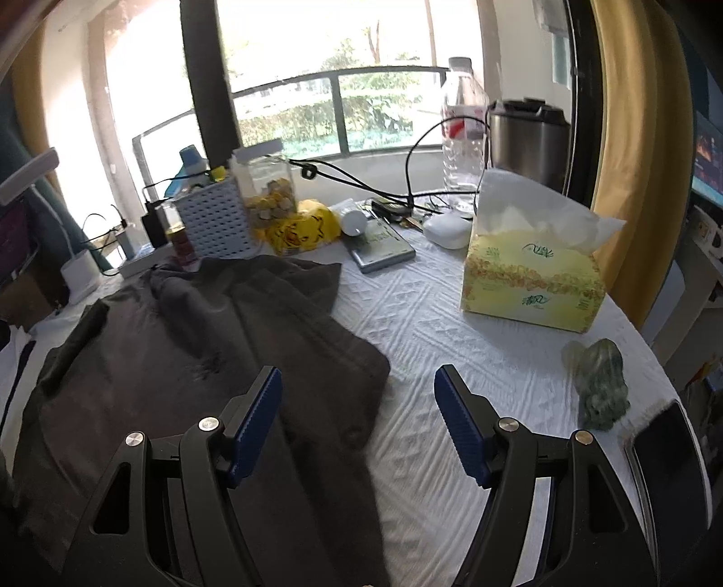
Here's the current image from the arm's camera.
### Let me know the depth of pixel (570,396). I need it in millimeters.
~143 mm

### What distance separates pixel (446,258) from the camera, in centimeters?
~28.3 cm

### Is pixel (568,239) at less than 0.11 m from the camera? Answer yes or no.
no

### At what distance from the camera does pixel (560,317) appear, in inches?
~6.9 in

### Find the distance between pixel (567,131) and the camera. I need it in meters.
~0.169 m

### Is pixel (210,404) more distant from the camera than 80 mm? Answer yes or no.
yes

